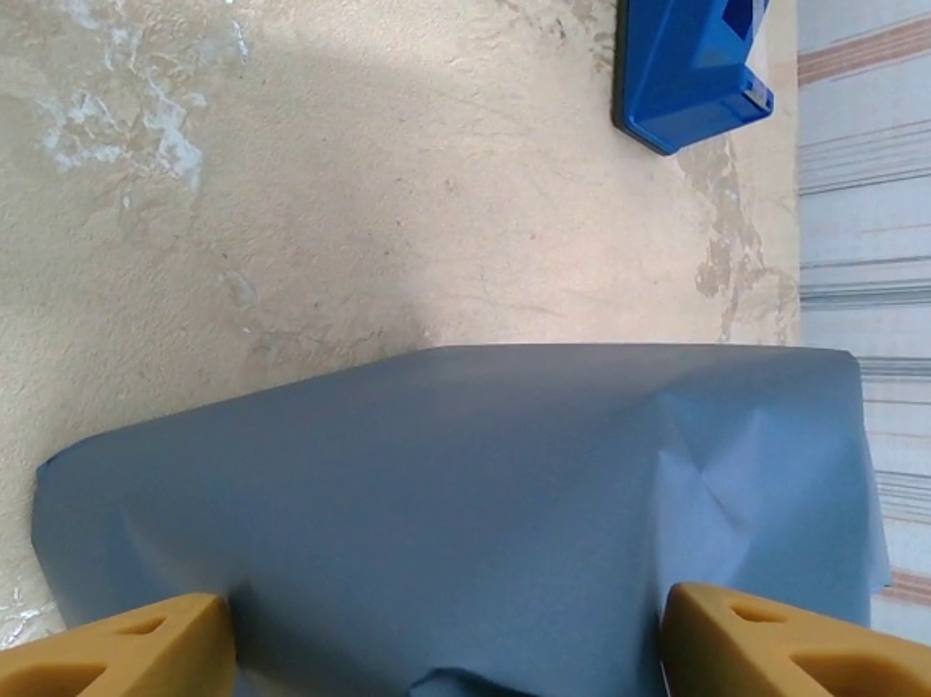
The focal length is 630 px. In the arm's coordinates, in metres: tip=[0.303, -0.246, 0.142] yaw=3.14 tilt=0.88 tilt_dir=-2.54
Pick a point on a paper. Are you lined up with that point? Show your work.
Paper: pixel (461, 503)
Going straight down, the gripper lands at: (441, 615)
Gap right in the image ≈ -0.003 m
Gap up in the image ≈ 0.018 m
Image right, in the arm's axes = (cos(yaw), sin(yaw)) = (cos(3.14), sin(3.14)) = (-1.000, 0.002)
Image up, in the arm's axes = (-sin(yaw), cos(yaw)) = (-0.002, -1.000)
Move = gap right × image right + gap up × image up = -0.003 × (-1.000, 0.002) + 0.018 × (-0.002, -1.000) = (0.003, -0.018) m
New position = tip + move = (0.303, -0.246) + (0.003, -0.018) = (0.306, -0.264) m
Distance to move = √(0.003² + (-0.018)²) = 0.018 m
Lined up (within 0.02 m)? 0.018 < 0.02, so yes
